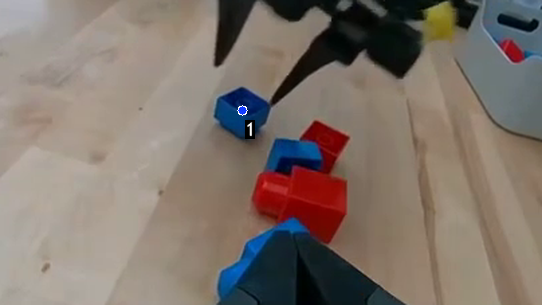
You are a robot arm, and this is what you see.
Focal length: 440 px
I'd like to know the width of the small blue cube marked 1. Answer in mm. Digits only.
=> 40
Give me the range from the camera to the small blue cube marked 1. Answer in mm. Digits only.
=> 332
